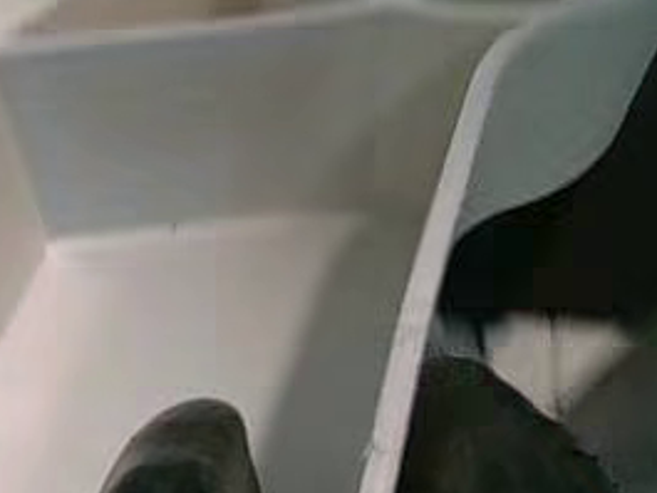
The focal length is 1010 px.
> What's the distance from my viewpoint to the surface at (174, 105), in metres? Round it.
Looks like 0.12 metres.
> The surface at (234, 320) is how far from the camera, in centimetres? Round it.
Around 13 centimetres.
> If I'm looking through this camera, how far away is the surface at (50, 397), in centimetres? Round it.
12 centimetres from the camera.
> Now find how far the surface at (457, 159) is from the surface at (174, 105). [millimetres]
Somewhere around 40 millimetres.
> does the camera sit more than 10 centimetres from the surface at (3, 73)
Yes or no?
Yes.
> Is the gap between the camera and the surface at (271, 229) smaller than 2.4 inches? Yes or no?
No.
